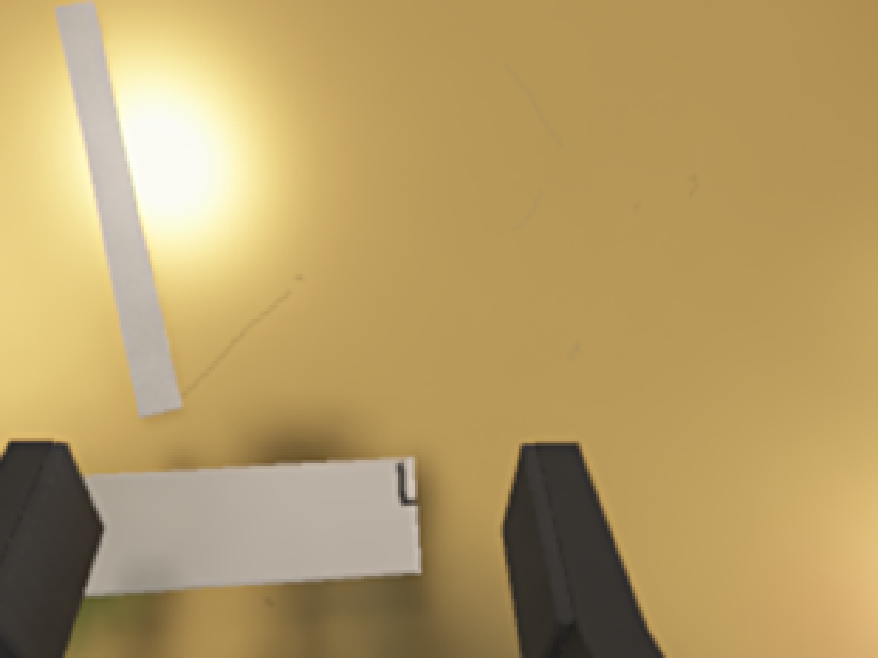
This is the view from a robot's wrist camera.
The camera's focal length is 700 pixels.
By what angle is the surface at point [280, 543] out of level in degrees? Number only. 0
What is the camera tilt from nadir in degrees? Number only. 15
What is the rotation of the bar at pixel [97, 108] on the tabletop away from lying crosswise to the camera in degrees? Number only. 75
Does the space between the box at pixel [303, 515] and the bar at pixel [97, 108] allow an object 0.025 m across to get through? No.
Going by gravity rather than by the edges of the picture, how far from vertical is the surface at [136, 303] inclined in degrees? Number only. 90
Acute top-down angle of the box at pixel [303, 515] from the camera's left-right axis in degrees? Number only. 4
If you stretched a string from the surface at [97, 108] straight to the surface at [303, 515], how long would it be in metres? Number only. 0.110
